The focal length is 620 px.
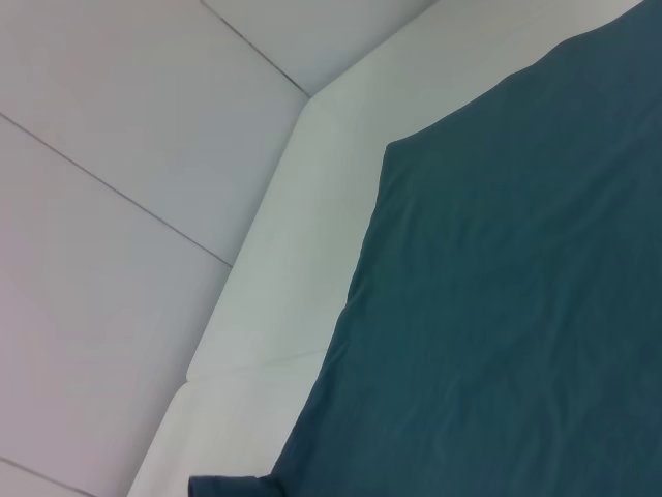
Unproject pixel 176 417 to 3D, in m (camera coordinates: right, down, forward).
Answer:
(-0.213, 0.221, 0.835)

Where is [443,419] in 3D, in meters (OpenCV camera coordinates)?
(0.077, 0.123, 0.458)

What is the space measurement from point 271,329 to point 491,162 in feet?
1.094

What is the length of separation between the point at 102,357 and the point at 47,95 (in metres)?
0.374

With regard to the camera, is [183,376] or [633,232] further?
[183,376]

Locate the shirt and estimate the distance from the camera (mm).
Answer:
(517,312), 462 mm

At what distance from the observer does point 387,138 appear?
819mm

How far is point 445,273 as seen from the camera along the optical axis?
0.556m

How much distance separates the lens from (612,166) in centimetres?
47.4

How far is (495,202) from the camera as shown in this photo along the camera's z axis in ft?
1.834

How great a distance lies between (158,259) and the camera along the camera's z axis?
0.939m

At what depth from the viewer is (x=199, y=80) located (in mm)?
1039

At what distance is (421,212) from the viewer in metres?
0.647

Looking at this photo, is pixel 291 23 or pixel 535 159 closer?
pixel 535 159

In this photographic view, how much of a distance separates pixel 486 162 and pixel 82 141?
1.947ft

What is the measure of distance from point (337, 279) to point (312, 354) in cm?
9.6

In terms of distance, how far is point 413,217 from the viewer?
654 millimetres

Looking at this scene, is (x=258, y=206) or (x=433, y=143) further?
(x=258, y=206)
